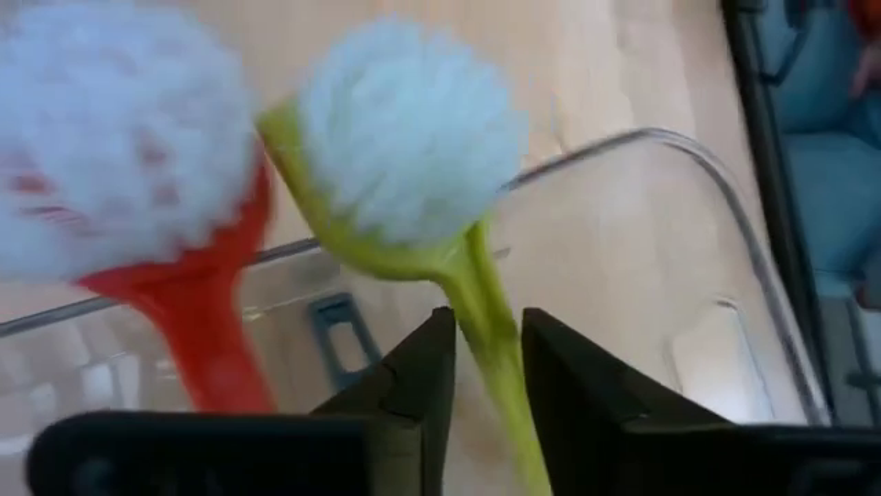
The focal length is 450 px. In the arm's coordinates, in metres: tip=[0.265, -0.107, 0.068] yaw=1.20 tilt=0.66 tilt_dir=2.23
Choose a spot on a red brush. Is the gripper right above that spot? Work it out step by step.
Red brush: pixel (193, 303)
Going straight down, the gripper lands at: (485, 330)
Offset right in the picture ≈ -0.064 m
Offset up in the picture ≈ 0.004 m
Picture right, in the arm's axes = (cos(yaw), sin(yaw)) = (cos(1.20), sin(1.20)) = (0.362, 0.932)
Picture up, in the arm's axes = (-sin(yaw), cos(yaw)) = (-0.932, 0.362)
Move = offset right × picture right + offset up × picture up = -0.064 × (0.362, 0.932) + 0.004 × (-0.932, 0.362) = (-0.027, -0.058) m
New position = tip + move = (0.265, -0.107) + (-0.027, -0.058) = (0.238, -0.165) m
Length of the move = √((-0.027)² + (-0.058)²) = 0.064 m
Lined up (within 0.02 m)? 0.064 ≥ 0.02, so no
